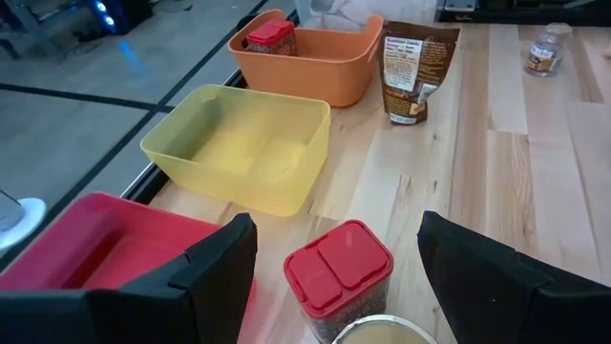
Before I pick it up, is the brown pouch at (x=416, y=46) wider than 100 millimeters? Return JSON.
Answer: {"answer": false}
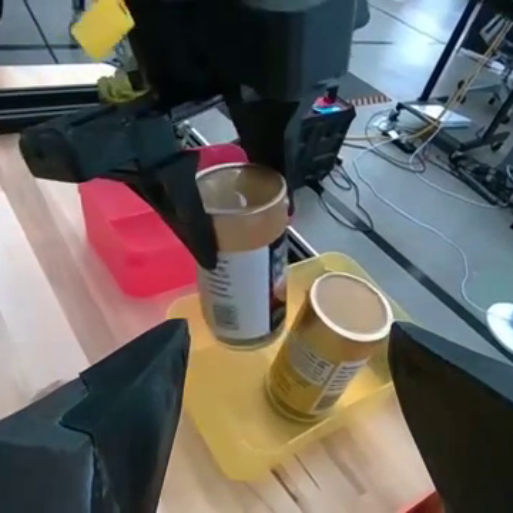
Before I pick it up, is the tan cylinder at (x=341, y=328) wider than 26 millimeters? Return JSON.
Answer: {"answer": true}
